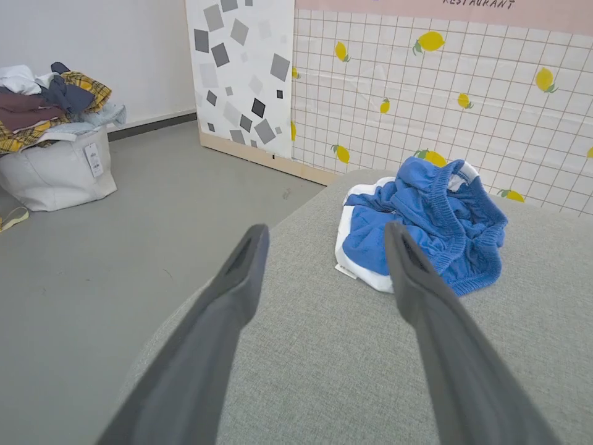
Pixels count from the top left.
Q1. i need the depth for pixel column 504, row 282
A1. Around 0.291 m

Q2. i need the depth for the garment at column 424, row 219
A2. Around 0.302 m

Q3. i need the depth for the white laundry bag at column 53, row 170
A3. Around 0.985 m

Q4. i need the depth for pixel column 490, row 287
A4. Around 0.286 m

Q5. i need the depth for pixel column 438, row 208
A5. Around 0.289 m

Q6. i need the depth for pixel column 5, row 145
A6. Around 0.866 m

